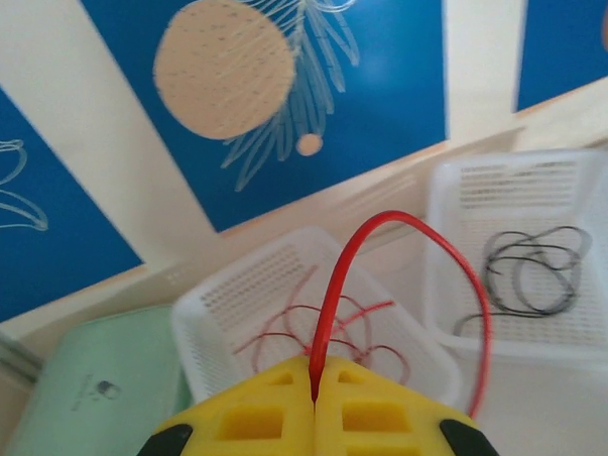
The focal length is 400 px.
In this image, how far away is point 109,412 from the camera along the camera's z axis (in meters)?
0.51

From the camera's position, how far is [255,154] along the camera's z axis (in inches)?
22.90

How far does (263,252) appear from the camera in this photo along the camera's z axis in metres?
0.62

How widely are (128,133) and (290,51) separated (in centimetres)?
23.3

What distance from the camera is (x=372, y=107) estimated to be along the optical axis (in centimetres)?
58.7

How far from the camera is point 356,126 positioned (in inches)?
23.61

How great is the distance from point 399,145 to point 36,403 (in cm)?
65.0

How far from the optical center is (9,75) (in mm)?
439

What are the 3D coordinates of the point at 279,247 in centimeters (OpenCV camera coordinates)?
(-3.8, 3.1, 62.8)

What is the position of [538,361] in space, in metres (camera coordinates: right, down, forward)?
(0.295, 0.168, 0.487)

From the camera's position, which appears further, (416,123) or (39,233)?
(416,123)

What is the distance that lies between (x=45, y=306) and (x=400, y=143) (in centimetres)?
62.7

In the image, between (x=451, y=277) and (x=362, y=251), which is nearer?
(x=451, y=277)

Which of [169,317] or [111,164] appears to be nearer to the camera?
[111,164]

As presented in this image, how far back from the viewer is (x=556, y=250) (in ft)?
1.94

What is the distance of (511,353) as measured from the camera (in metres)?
0.41

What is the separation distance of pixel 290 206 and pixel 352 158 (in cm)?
12.5
